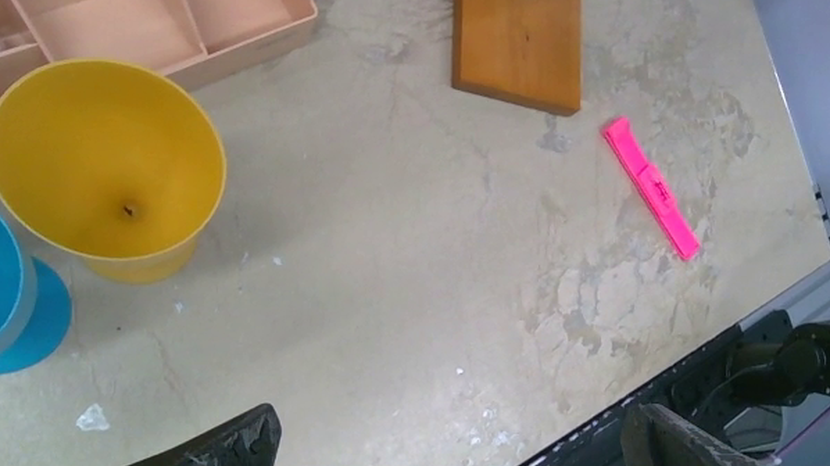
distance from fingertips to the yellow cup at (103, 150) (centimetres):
26.0
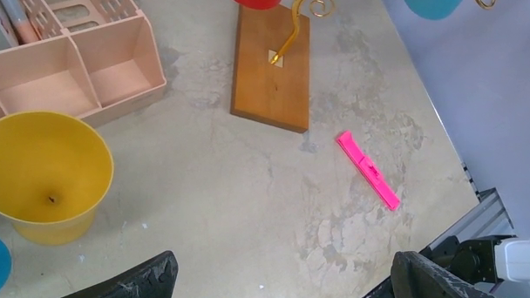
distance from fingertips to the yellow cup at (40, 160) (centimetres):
28.0
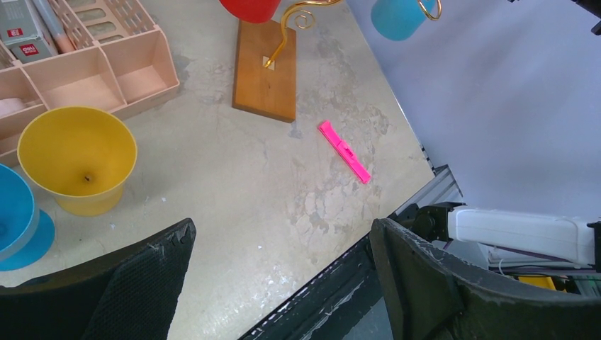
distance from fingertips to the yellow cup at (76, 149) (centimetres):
28.7
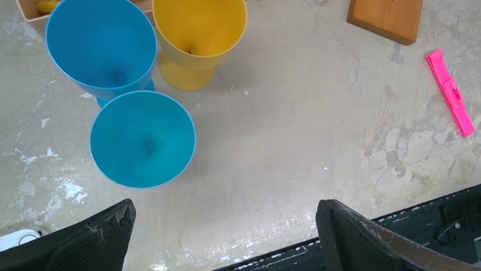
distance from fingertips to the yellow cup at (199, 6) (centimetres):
25.7
